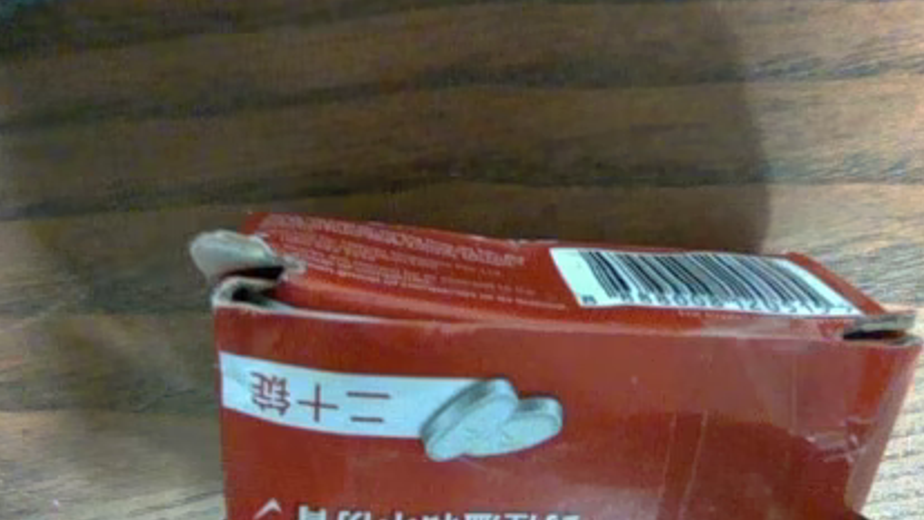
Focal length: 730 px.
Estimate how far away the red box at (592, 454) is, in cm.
7.1
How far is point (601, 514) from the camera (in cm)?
7.0
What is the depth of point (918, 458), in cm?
11.9
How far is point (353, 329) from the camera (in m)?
0.06
